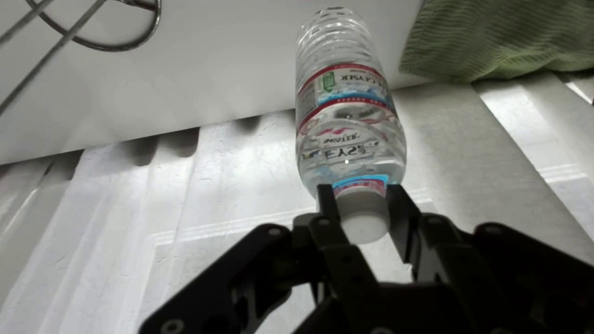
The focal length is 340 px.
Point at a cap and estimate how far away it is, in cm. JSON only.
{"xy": [362, 204], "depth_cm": 16.2}
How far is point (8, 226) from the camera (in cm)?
42.8
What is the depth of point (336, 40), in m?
0.236
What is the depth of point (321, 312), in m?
0.087
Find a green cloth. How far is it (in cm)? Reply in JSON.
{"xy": [477, 38], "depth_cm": 35.5}
